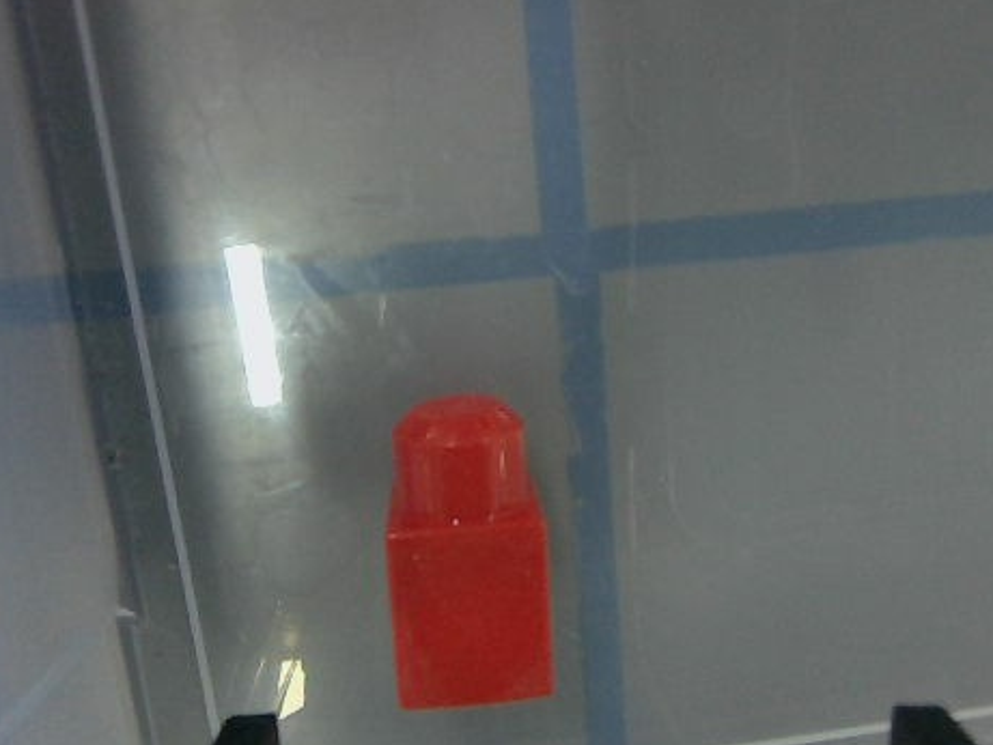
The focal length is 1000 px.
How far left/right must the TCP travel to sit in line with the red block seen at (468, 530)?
Left: 0.019 m.
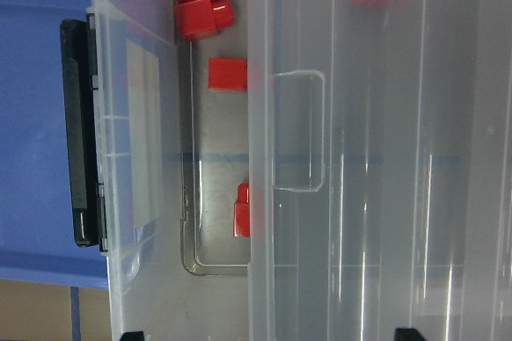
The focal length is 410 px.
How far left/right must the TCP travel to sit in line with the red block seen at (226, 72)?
Left: 0.024 m.
